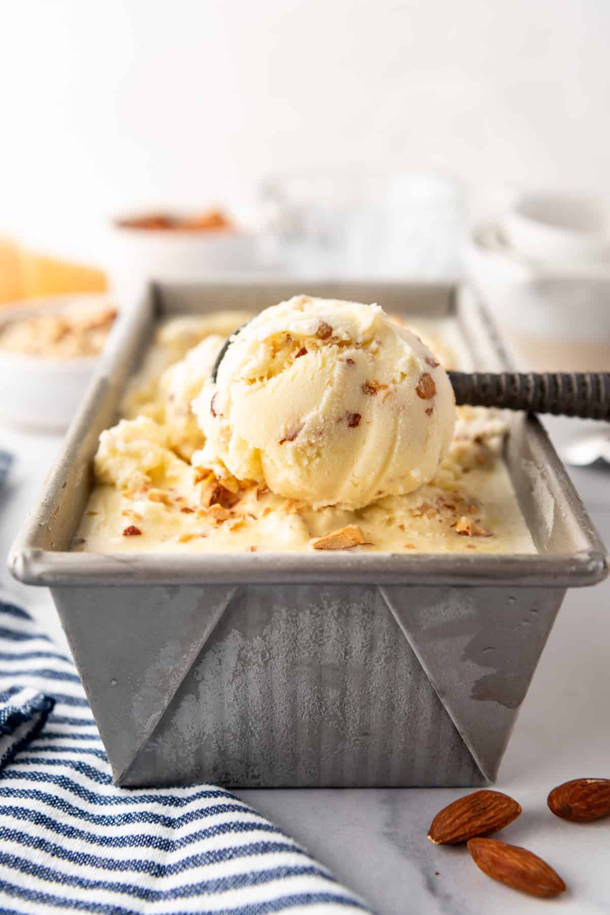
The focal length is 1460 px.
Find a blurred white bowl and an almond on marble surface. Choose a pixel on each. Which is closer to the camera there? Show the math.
Blurred white bowl: pixel (176, 256), depth ≈ 57.7 cm
Almond on marble surface: pixel (516, 867), depth ≈ 29.9 cm
Compare the depths: 29.9 < 57.7
Closer: almond on marble surface
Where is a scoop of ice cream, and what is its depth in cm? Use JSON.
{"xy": [327, 405], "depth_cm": 32.5}
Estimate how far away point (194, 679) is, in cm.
30.8
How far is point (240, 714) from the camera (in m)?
0.314
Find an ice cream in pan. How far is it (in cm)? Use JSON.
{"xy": [304, 446], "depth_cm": 32.4}
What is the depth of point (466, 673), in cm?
30.7
